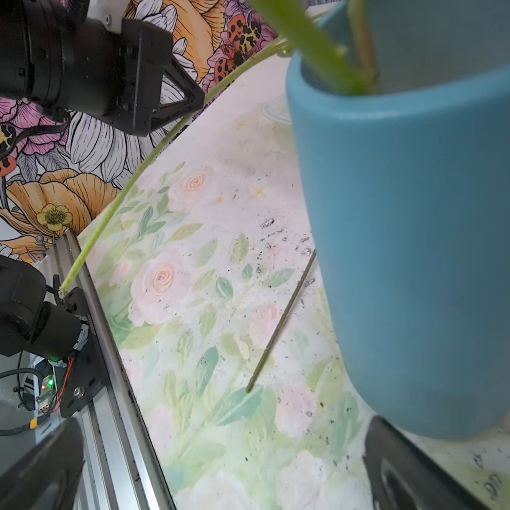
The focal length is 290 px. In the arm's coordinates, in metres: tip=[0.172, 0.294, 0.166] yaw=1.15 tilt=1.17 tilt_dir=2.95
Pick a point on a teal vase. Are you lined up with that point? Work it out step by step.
Teal vase: at (463, 242)
Going straight down, the gripper lands at: (324, 470)
Error right in the image: about 0.075 m
Error up in the image: about 0.026 m
Image right, in the arm's axes = (cos(yaw), sin(yaw)) = (cos(1.15), sin(1.15)) = (0.408, 0.913)
Image up, in the arm's axes = (-sin(yaw), cos(yaw)) = (-0.913, 0.408)
Move = error right * image right + error up * image up = 0.075 * (0.408, 0.913) + 0.026 * (-0.913, 0.408) = (0.007, 0.079) m
New position = tip + move = (0.172, 0.294) + (0.007, 0.079) = (0.179, 0.373) m
Length of the move = sqrt(0.007^2 + 0.079^2) = 0.079 m
Lined up (within 0.02 m)? 0.079 >= 0.02, so no
